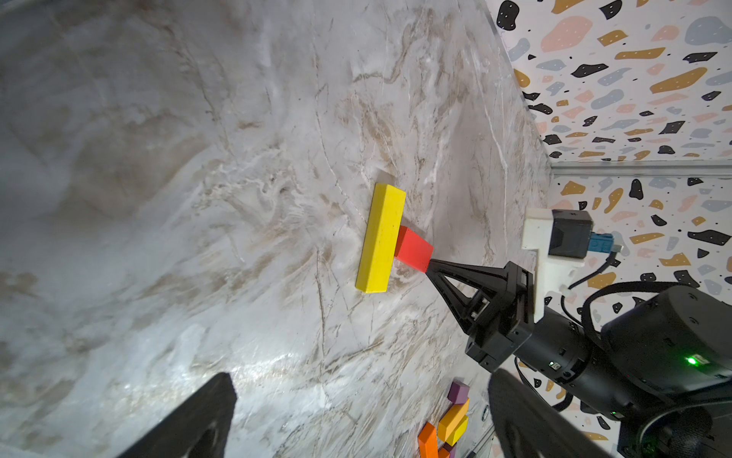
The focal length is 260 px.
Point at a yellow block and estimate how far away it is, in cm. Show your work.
Location: (390, 197)
Edge pixels: (370, 292), (391, 186)
Span in the image = sqrt((391 - 370)^2 + (292 - 186)^2) = 108 px
True span ≈ 8.8 cm
Depth = focal length * true span / span in the image = 260 * 8.8 / 108 = 21.2 cm
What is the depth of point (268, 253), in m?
0.17
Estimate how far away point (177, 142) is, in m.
0.12
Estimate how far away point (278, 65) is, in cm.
15.1
